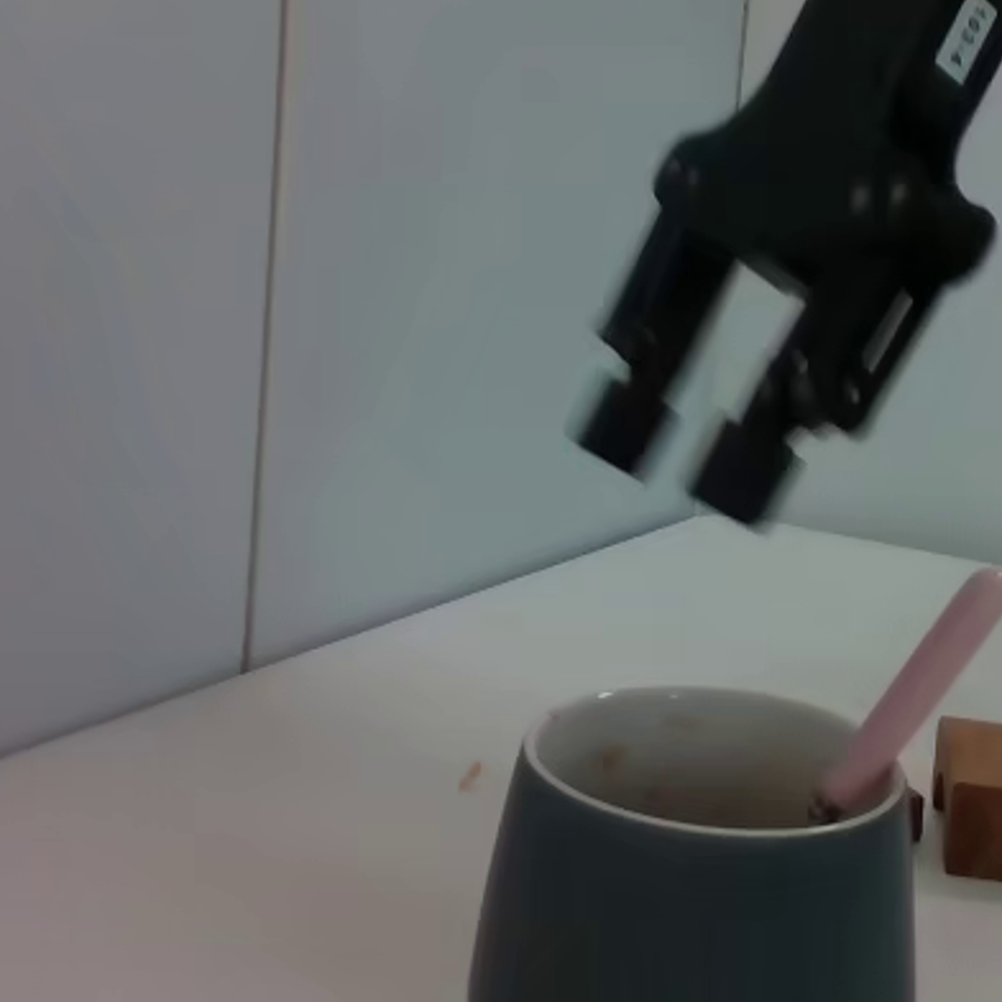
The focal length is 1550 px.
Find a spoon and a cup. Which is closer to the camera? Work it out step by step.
Spoon: at (916, 691), depth ~ 33.5 cm
Cup: at (701, 880), depth ~ 27.9 cm
Compare the depths: 27.9 < 33.5
Closer: cup
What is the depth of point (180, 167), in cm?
53.0
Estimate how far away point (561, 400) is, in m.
0.779
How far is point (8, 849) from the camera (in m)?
0.441
